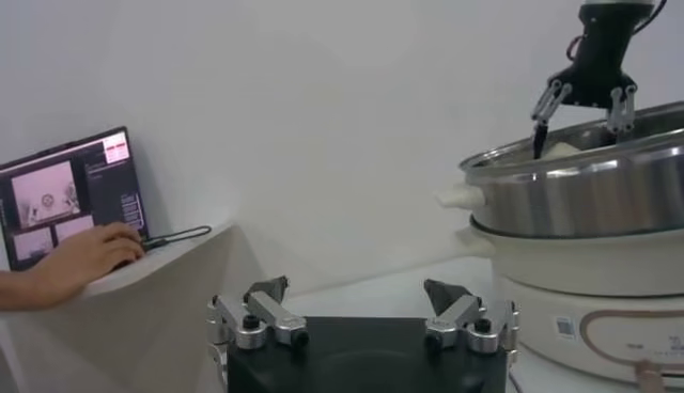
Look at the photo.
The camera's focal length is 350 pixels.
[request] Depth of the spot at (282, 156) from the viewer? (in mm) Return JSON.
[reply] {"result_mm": 756}
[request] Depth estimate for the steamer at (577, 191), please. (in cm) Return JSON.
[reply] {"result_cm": 29.6}
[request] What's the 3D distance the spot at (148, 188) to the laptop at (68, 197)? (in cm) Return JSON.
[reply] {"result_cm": 19.8}
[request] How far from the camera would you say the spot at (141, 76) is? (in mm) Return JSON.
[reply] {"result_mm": 783}
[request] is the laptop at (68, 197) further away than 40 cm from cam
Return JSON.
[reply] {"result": true}
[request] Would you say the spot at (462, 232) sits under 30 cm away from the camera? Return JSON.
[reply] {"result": false}
